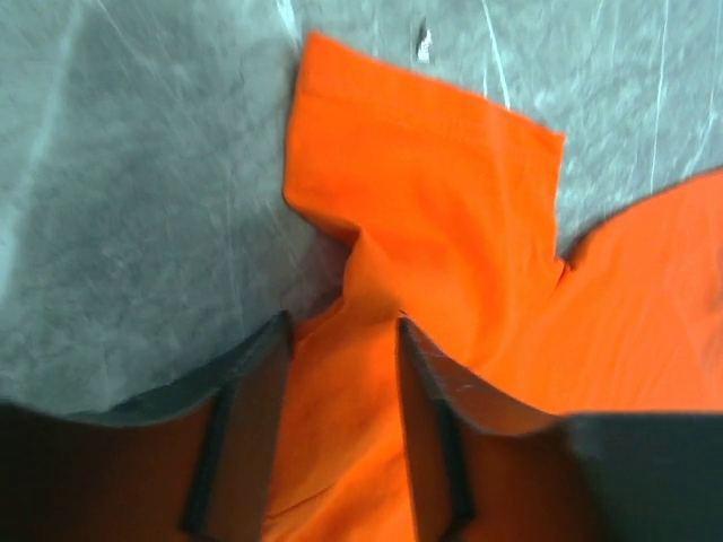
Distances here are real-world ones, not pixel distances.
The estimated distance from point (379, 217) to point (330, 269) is 3 centimetres.
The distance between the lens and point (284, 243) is 15 centimetres.
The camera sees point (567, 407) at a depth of 29 centimetres.
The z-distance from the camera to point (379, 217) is 17 centimetres.
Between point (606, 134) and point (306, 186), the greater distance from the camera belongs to point (606, 134).
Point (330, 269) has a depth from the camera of 16 centimetres.
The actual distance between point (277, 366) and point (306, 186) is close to 6 centimetres.
